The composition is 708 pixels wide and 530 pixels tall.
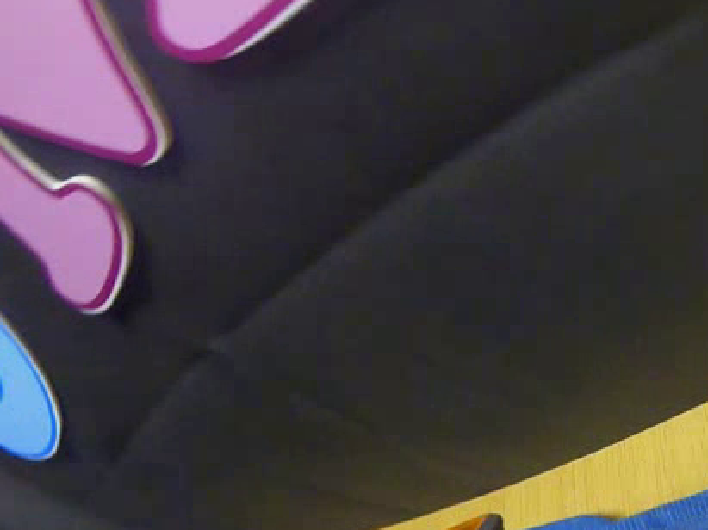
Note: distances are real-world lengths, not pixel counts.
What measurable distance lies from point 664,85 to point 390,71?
10.0 centimetres

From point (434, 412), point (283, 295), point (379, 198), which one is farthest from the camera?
point (434, 412)

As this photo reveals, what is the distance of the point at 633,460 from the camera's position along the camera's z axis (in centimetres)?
30.6

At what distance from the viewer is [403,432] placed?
364 mm

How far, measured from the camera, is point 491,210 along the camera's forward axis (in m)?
0.22

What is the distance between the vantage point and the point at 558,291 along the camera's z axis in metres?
0.25

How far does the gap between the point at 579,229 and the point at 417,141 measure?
8.1 centimetres

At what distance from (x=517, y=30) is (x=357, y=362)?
8.57 inches

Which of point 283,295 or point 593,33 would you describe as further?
point 283,295

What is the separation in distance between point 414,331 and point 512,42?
172mm

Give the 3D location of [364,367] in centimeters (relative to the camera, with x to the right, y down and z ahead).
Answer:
(0.4, 6.5, 31.8)

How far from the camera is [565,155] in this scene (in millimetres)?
198

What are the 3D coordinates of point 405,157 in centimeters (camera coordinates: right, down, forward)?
(1.9, -4.8, 21.7)

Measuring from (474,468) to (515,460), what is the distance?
3.6cm

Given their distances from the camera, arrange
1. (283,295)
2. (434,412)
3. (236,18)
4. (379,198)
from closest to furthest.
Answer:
(236,18), (379,198), (283,295), (434,412)

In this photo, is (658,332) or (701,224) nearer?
(701,224)

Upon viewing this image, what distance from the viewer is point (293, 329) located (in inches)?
12.10

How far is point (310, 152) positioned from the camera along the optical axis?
22.6 cm

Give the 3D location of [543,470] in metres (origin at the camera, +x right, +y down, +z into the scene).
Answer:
(0.132, 0.177, 0.373)

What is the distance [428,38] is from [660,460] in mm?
302

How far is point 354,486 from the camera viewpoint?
0.44m

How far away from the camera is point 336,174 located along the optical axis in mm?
230

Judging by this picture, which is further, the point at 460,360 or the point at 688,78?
the point at 460,360
